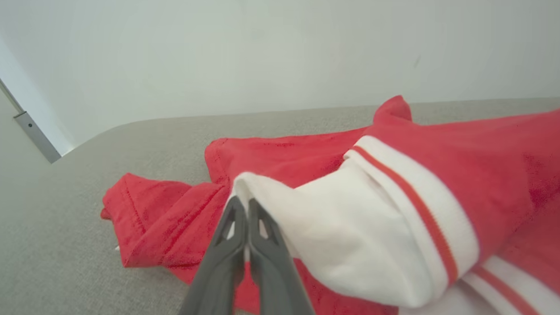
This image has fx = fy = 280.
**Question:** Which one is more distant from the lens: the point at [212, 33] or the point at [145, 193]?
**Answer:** point at [212, 33]

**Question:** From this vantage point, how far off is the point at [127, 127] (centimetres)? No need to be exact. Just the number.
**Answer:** 50

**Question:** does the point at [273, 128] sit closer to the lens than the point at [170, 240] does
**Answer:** No.

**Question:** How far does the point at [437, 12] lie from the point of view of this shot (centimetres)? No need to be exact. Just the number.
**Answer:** 42

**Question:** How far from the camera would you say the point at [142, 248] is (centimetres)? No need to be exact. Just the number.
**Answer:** 15

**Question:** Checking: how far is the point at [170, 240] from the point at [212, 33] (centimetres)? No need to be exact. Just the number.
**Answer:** 51

